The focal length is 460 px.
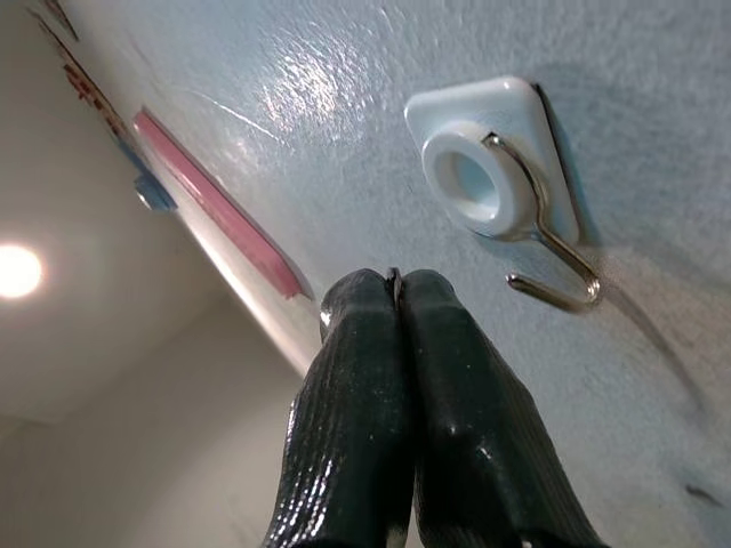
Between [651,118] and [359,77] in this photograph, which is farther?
[359,77]

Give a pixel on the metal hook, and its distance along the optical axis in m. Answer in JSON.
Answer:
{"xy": [555, 242], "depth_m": 0.106}

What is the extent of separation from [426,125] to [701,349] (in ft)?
0.266

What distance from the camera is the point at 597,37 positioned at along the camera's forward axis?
0.074 m

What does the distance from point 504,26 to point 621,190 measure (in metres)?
0.038

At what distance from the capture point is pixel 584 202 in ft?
0.318

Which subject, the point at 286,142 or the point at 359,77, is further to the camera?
the point at 286,142

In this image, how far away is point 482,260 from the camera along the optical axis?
0.147m

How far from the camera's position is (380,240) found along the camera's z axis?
207 millimetres

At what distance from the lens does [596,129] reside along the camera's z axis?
0.084m

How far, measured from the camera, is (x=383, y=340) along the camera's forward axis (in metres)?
0.068

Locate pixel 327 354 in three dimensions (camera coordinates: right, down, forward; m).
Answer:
(-0.005, 0.012, 0.067)

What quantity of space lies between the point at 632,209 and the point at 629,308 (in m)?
0.030

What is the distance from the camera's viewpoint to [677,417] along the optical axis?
12.2 cm

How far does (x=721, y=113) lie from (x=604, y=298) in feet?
0.177

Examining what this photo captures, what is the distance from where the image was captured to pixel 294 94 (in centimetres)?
18.6

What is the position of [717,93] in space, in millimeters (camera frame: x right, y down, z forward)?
(52, -26, 67)

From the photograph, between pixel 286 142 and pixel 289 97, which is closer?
pixel 289 97
